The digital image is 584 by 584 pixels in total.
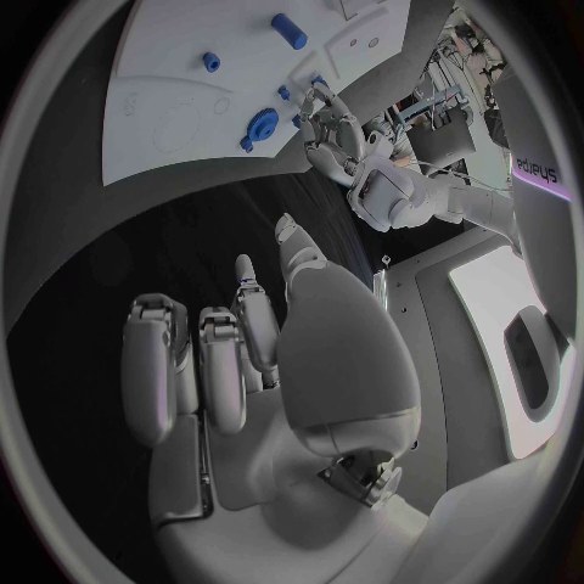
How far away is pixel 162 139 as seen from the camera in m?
0.127

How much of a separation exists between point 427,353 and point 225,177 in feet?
6.811

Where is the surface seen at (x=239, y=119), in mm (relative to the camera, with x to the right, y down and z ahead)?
(-74, -210, 192)

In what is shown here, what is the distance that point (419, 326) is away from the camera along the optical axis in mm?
1621

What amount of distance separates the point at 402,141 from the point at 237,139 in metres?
1.675

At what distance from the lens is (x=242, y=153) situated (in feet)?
0.939

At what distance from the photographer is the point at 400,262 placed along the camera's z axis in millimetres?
2797

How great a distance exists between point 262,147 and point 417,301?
2.503 metres

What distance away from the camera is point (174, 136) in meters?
0.138

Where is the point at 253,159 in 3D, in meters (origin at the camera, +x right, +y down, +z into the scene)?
(-0.082, -0.256, 0.346)

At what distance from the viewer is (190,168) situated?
0.705ft

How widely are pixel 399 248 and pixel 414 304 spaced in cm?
122.7

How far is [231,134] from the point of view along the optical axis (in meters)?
0.212

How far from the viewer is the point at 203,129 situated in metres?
0.164

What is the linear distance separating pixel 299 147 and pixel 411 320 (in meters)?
2.161

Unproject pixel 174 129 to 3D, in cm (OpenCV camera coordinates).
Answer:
(-13.3, -15.3, 13.0)

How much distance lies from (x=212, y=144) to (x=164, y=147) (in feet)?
0.270

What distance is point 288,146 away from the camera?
0.397 m
